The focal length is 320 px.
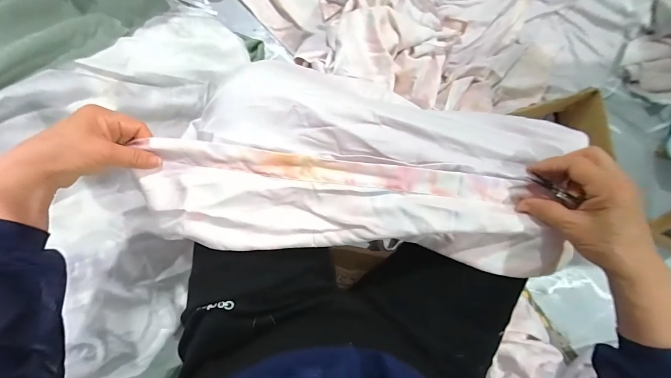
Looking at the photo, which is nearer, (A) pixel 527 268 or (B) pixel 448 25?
(A) pixel 527 268

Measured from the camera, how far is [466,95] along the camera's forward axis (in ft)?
2.591

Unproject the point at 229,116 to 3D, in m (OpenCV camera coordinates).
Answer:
(-0.121, -0.083, 0.371)

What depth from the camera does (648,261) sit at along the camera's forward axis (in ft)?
0.932

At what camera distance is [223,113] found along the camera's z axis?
37.2 centimetres

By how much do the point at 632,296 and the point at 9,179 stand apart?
0.566 meters

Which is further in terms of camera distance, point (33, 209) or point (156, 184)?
point (156, 184)

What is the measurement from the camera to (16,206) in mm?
286

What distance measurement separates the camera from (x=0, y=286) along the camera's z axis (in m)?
0.261

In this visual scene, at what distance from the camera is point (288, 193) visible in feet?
1.211

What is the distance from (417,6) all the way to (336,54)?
251 mm

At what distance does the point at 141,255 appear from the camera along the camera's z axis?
0.544 meters

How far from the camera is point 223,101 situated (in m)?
0.372

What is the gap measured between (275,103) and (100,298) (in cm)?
41.8

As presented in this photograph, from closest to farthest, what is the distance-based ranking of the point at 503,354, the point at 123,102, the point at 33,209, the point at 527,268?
1. the point at 33,209
2. the point at 527,268
3. the point at 123,102
4. the point at 503,354

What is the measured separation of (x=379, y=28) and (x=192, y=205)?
1.884 ft

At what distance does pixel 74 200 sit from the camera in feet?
1.668

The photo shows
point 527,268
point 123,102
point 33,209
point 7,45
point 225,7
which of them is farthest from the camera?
point 225,7

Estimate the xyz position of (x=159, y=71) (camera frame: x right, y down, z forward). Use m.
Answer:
(-0.353, -0.235, 0.652)

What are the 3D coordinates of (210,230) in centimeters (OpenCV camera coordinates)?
(-14.2, 4.7, 36.9)

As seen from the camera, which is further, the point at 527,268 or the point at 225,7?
the point at 225,7

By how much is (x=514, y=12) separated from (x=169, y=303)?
3.373ft

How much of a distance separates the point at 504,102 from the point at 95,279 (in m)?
0.948
